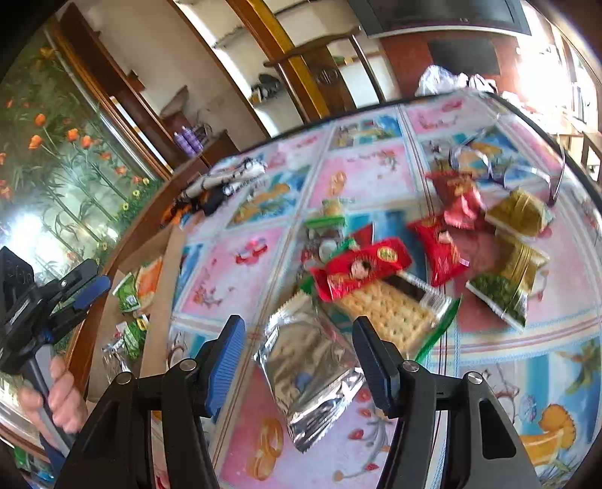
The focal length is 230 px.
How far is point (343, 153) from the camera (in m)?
0.327
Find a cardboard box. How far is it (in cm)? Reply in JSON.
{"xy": [151, 357], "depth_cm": 20.4}
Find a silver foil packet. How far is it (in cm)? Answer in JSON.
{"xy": [301, 391], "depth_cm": 12.0}
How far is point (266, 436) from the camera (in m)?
0.131
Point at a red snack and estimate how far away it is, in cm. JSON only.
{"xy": [446, 262], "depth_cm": 13.8}
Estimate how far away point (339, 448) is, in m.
0.108
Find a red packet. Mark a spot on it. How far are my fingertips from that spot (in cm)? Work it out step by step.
Where the fingertips would meet: pixel (299, 323), depth ≈ 12.9 cm
Red packet: pixel (352, 270), depth ≈ 14.5 cm
Forward = object depth − fingertip depth = 14.5 − 12.9 = 1.6 cm
Right of the fingertips ≈ 3.4 cm
Down from the fingertips ≈ -3.0 cm
Distance = √(forward² + right² + down²) = √(1.6² + 3.4² + (-3.0)²) = 4.8 cm
